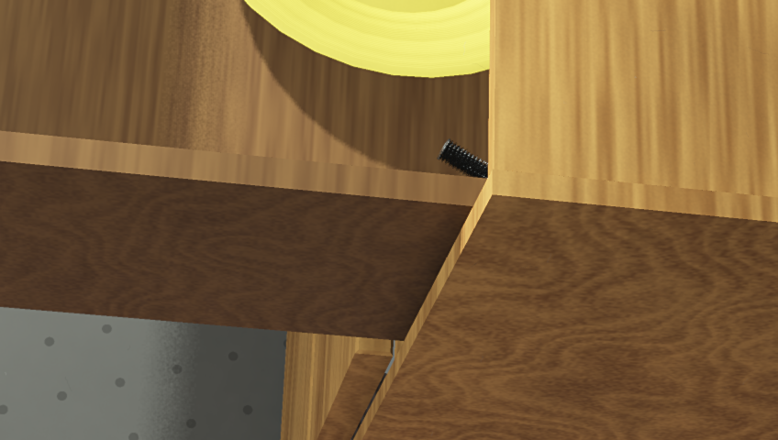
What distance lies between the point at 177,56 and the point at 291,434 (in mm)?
235

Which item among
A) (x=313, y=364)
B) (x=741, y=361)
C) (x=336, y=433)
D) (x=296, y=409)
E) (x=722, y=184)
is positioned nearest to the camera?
(x=722, y=184)

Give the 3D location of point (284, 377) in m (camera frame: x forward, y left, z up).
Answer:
(0.778, 0.049, -0.074)

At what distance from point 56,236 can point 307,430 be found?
225mm

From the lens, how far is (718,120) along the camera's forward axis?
39.6 centimetres

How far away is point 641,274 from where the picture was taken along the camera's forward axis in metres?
0.42

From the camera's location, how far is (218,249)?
445 millimetres

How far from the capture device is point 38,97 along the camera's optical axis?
517 millimetres

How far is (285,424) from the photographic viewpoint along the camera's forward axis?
74.7 cm

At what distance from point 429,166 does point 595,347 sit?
0.09 metres

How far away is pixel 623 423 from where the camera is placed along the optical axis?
539 millimetres

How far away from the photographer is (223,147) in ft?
1.71

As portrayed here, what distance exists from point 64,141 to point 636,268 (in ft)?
0.47

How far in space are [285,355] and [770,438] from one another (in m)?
0.29

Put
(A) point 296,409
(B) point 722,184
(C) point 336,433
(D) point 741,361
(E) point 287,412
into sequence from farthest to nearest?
(E) point 287,412 > (A) point 296,409 > (C) point 336,433 > (D) point 741,361 > (B) point 722,184

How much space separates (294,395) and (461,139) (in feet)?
0.72

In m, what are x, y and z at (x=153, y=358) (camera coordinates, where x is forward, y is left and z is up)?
(0.783, 0.111, -0.066)

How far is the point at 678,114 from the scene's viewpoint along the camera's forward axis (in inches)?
15.54

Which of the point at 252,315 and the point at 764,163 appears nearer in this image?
the point at 764,163

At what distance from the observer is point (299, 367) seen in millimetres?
704

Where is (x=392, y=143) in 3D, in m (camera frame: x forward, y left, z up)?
(0.530, -0.001, 0.024)

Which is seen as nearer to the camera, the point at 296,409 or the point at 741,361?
the point at 741,361
